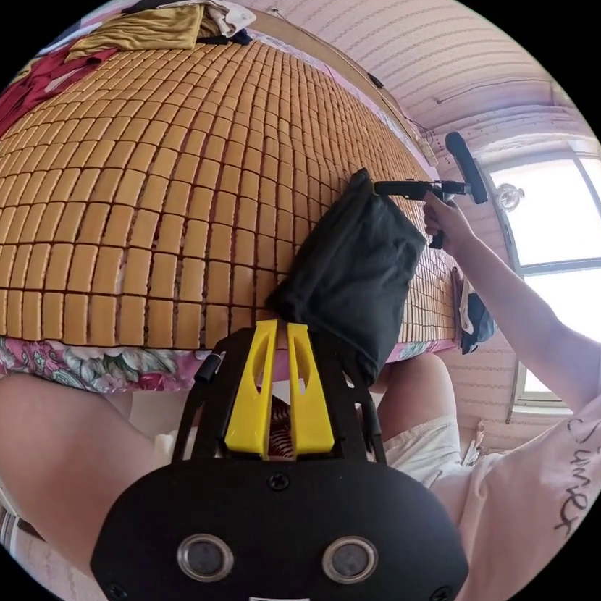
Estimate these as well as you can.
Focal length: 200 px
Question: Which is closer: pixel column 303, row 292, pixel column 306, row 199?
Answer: Pixel column 303, row 292 and pixel column 306, row 199 differ in depth, and the closer of them is pixel column 303, row 292.

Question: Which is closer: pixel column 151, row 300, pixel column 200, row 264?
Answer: Pixel column 151, row 300 and pixel column 200, row 264 differ in depth, and the closer of them is pixel column 151, row 300.

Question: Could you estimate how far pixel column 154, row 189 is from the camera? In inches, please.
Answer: The camera sees pixel column 154, row 189 at a depth of 5.8 inches.

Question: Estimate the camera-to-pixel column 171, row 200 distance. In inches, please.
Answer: From where the picture was taken, pixel column 171, row 200 is about 6.2 inches away.

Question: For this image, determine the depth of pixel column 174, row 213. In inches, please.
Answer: Pixel column 174, row 213 lies at roughly 6.3 inches from the camera.

